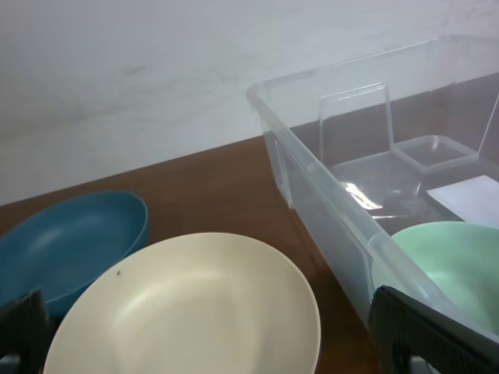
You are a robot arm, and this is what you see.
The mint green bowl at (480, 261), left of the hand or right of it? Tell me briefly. Going by the photo, right.
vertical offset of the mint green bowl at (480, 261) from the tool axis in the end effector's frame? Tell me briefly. Move the gripper 8.9 cm down.
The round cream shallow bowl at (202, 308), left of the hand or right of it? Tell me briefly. Going by the photo, left.
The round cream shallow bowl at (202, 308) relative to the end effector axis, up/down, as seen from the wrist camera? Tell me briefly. It's 16.5 cm down.
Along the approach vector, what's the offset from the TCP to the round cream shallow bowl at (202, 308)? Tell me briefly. Still 16.1 cm.
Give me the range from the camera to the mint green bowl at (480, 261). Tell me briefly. 25.2 cm.
